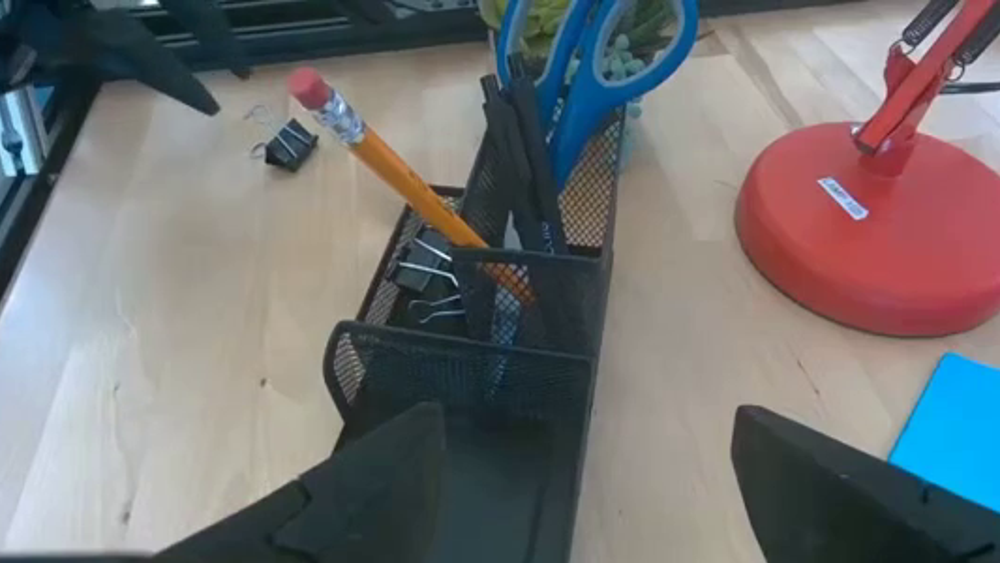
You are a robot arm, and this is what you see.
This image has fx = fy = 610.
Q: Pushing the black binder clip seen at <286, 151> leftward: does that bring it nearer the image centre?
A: no
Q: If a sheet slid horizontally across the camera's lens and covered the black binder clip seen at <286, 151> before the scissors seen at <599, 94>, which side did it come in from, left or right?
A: left
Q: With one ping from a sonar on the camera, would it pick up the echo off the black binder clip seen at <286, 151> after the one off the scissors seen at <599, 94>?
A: yes
